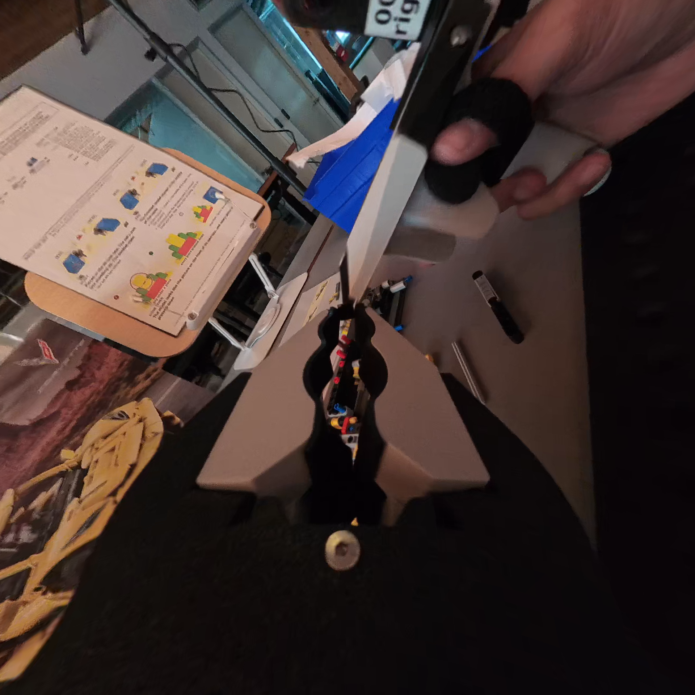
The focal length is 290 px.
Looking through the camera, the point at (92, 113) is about 310.6 cm away.
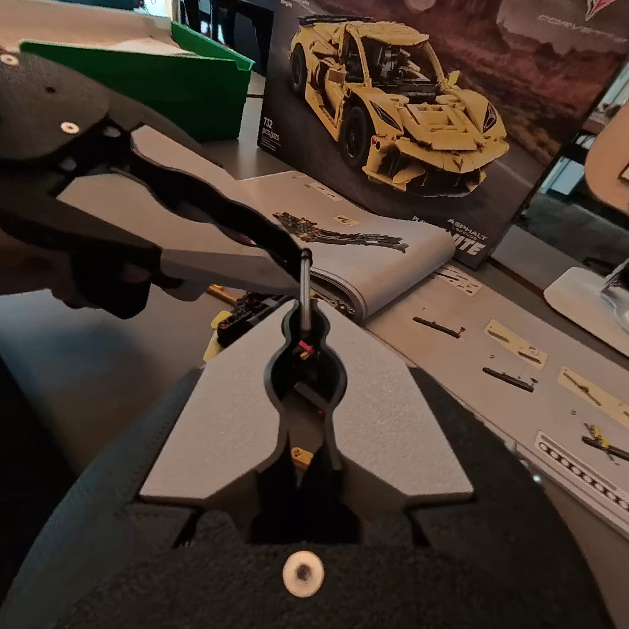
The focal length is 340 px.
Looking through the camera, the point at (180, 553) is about 4.9 cm away.
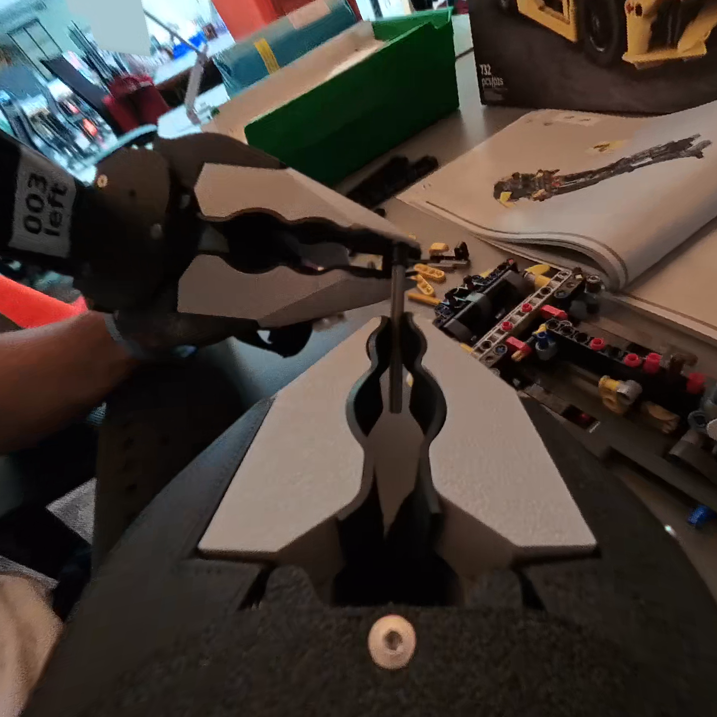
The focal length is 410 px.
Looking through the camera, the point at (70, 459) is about 38.3 cm away.
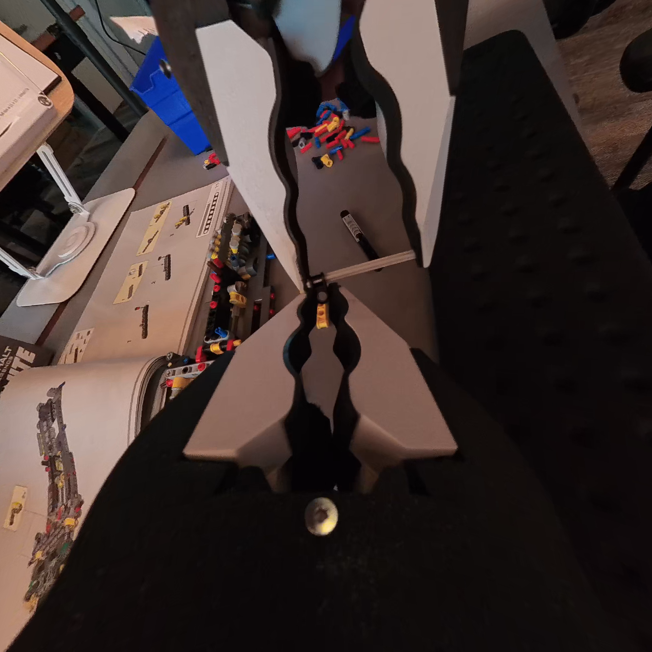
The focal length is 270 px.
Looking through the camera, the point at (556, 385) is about 12.4 cm away.
